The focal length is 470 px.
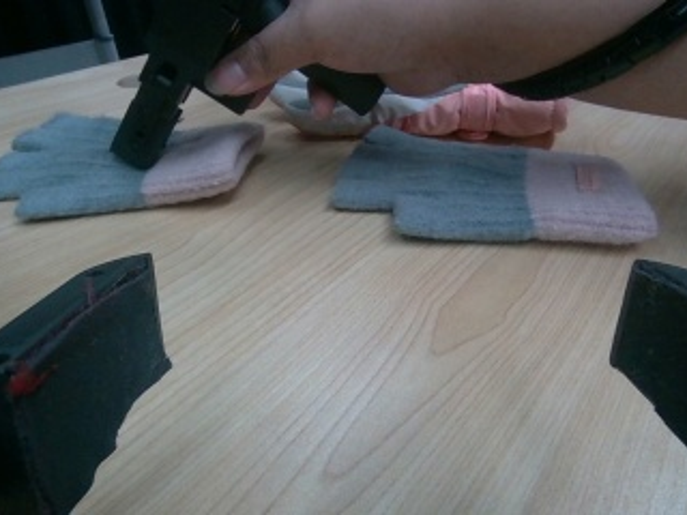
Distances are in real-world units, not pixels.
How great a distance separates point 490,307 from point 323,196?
115 millimetres

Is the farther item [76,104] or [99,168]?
[76,104]

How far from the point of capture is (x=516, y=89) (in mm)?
230

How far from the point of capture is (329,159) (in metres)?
0.30

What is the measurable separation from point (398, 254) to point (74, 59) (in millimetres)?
1562

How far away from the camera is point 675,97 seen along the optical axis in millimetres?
209

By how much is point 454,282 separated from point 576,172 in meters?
0.10

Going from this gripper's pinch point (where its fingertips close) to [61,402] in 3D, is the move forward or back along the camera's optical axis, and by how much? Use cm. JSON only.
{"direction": "back", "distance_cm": 4.9}

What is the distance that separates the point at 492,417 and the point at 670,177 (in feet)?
0.72

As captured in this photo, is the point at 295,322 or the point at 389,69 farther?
the point at 389,69

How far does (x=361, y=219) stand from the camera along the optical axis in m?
0.24

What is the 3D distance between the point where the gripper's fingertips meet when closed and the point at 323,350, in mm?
65

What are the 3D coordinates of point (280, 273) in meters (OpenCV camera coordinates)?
(-0.028, 0.007, 0.206)

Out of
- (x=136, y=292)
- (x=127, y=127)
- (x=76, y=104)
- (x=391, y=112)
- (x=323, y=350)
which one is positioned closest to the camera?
(x=136, y=292)

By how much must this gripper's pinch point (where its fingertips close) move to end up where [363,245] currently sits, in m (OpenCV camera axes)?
(0.000, -0.013, 0.108)

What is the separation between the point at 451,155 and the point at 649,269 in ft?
0.64

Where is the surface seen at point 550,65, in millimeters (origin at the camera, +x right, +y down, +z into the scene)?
(94, -87, 210)

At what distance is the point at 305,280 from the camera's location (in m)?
0.20

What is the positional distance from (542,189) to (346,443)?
16.0cm

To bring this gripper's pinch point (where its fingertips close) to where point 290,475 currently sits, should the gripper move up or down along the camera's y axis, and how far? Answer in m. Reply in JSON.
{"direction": "down", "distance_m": 0.055}

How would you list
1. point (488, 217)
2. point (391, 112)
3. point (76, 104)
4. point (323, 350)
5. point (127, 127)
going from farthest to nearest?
point (76, 104) → point (391, 112) → point (127, 127) → point (488, 217) → point (323, 350)

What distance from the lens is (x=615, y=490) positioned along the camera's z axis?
0.13m

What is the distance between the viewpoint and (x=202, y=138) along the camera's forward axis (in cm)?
28.3

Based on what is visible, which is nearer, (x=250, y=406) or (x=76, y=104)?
(x=250, y=406)

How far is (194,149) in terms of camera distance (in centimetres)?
27.0

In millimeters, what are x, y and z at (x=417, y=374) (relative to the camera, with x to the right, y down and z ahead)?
(25, 40, 161)

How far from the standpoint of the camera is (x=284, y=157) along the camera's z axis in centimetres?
30.0
